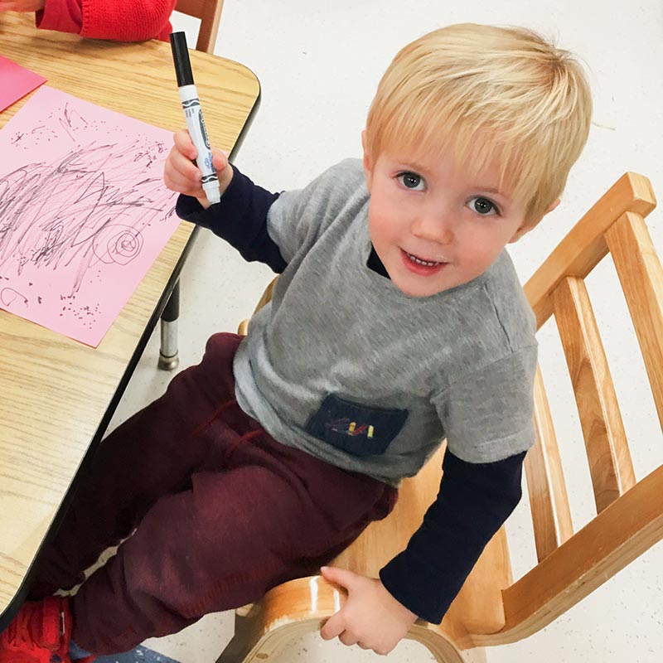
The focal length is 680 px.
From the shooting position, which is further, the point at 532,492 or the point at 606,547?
the point at 532,492

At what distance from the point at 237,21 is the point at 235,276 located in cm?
90

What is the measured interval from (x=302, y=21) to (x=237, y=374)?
158cm

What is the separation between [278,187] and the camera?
65.7 inches

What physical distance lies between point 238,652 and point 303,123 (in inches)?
55.0

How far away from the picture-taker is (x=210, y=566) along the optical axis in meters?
0.67

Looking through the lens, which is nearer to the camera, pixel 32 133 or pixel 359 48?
pixel 32 133

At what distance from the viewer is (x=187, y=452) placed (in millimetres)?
764

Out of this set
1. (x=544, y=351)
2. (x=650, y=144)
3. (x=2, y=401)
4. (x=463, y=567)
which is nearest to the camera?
(x=2, y=401)

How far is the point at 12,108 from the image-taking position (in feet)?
2.44

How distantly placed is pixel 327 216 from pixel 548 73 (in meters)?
0.26

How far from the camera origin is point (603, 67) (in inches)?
83.6

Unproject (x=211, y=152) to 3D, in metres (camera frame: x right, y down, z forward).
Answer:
(-0.11, -0.17, 0.64)

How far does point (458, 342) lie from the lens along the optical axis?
61cm

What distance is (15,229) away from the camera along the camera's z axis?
0.65 meters

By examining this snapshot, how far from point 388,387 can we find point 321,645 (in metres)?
0.64

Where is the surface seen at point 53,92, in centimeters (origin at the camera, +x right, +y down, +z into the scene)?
(-31, -27, 77)

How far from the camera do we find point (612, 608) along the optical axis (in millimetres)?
1217

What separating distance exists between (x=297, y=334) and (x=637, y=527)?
14.5 inches

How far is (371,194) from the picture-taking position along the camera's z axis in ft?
1.94

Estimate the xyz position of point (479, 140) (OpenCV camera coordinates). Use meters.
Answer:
(0.11, -0.14, 0.51)

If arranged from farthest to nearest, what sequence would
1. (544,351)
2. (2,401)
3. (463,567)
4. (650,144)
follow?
1. (650,144)
2. (544,351)
3. (463,567)
4. (2,401)

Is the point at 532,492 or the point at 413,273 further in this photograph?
the point at 532,492
